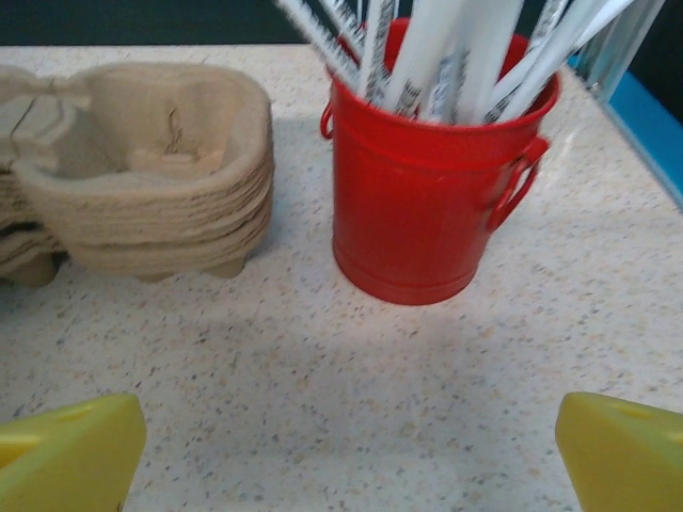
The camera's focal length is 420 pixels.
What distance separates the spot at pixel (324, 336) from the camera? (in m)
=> The spot at pixel (324, 336) sits about 0.222 m away.
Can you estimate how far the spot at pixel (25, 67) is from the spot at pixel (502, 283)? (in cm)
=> My estimate is 47.3 cm.
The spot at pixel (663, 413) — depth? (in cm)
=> The depth is 7.7 cm.
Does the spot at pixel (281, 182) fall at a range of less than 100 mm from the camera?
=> No.
